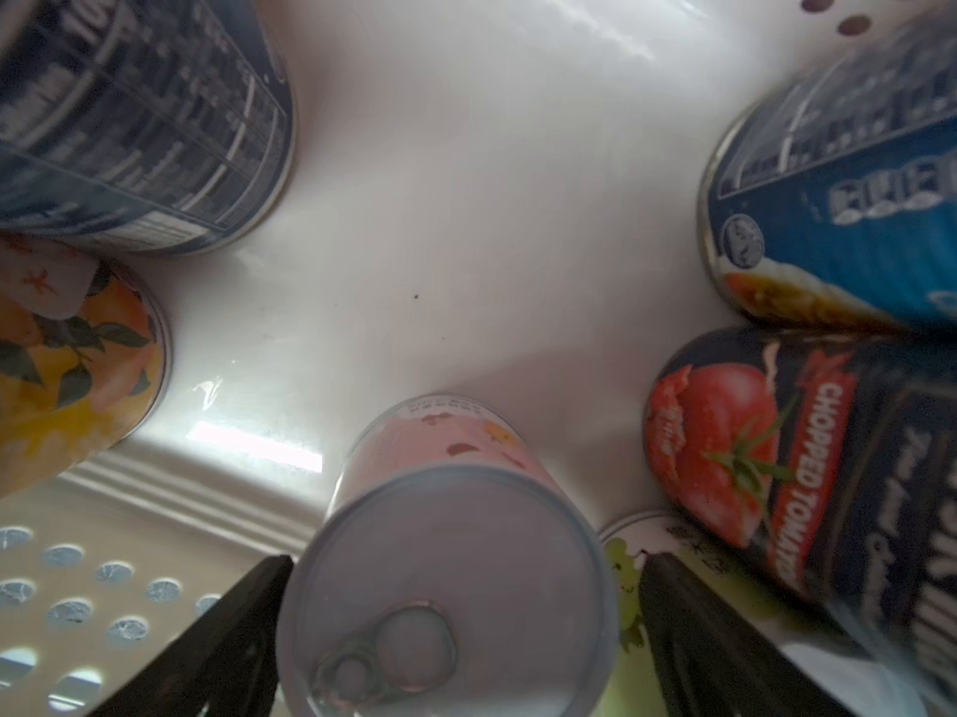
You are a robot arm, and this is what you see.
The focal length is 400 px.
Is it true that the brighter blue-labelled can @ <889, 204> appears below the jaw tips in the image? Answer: no
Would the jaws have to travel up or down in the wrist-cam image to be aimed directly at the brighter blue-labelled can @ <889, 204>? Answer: up
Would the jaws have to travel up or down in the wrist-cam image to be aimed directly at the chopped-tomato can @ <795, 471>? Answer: up
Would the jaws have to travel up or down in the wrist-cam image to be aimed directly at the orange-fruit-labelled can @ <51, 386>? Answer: up
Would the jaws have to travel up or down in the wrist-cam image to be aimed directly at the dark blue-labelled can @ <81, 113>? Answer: up
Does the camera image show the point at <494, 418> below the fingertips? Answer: no
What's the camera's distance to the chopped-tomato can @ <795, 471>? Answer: approximately 9.5 cm
